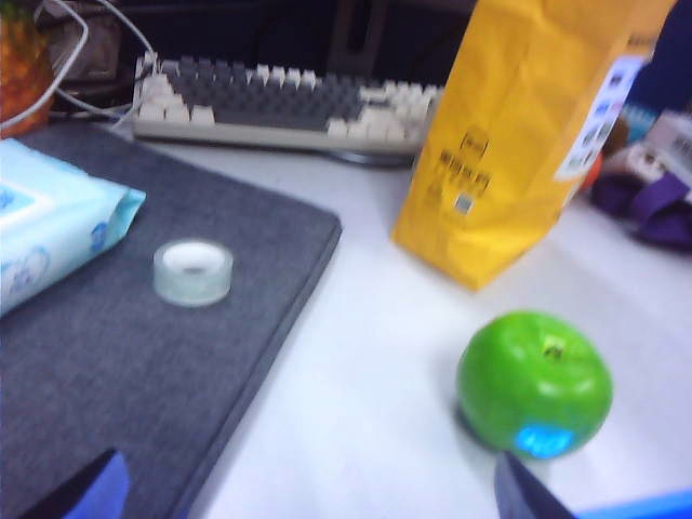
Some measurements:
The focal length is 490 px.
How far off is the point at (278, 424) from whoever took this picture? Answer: 26.9 centimetres
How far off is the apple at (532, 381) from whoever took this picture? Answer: 24.6 centimetres
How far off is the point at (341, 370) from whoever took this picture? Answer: 31.1 centimetres
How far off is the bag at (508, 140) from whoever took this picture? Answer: 34.3 centimetres
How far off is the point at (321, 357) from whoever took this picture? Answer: 31.6 centimetres
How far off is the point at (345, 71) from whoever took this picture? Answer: 64.1 centimetres
